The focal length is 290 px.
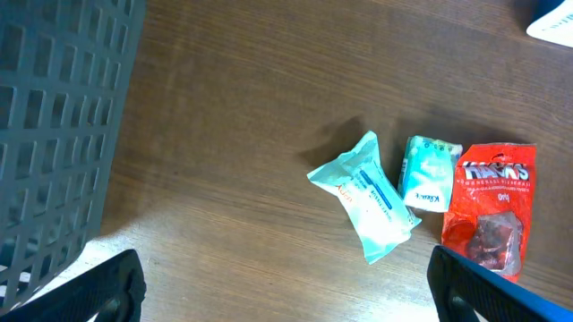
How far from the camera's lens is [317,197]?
347 mm

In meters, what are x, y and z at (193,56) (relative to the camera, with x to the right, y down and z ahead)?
(-0.109, -0.122, 0.336)

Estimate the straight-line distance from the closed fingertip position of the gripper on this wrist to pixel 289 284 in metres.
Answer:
0.290

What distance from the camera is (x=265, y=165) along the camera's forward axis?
346 mm

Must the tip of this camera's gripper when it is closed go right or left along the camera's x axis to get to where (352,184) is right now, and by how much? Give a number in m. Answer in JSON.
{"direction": "right", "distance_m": 0.068}

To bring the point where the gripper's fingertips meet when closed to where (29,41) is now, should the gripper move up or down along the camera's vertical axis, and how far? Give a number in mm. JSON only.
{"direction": "up", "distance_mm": 110}

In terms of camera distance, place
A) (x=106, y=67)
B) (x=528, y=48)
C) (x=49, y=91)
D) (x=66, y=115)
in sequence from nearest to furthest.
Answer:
1. (x=49, y=91)
2. (x=66, y=115)
3. (x=106, y=67)
4. (x=528, y=48)

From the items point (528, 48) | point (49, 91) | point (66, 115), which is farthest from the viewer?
point (528, 48)

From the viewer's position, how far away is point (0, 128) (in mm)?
180

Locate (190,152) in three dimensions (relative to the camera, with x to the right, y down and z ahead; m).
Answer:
(-0.117, -0.011, 0.347)

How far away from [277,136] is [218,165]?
7.9cm

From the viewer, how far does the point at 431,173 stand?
0.307m

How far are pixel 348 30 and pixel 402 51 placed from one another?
65 millimetres

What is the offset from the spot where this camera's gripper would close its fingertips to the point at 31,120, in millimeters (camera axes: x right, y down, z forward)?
(-179, -63, 107)

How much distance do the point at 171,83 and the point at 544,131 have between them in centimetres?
43.4

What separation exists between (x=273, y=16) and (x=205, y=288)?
1.111 feet

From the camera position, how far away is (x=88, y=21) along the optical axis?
23.4 centimetres

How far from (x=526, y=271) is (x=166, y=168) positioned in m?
0.452

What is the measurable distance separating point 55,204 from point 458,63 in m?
0.429

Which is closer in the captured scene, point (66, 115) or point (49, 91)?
point (49, 91)

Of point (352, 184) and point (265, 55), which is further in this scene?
point (265, 55)

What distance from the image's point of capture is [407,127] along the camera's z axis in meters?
0.335

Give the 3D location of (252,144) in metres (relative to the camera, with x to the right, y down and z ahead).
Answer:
(-0.041, -0.021, 0.344)

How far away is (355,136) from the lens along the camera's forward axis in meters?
0.338

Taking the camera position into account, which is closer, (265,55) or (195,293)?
(265,55)

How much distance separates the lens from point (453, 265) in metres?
0.082

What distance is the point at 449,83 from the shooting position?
0.328m
